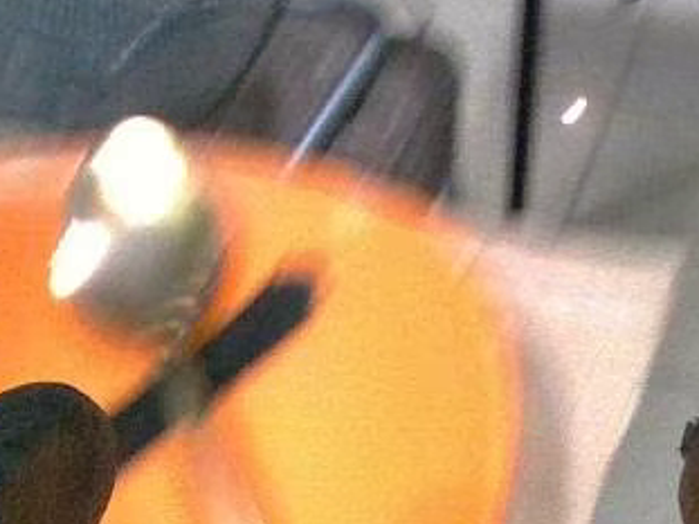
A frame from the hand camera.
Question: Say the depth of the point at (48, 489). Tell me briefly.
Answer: 3.2 in.

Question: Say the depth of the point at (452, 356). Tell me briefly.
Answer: 7.9 in.

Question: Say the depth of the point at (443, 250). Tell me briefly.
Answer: 8.5 in.

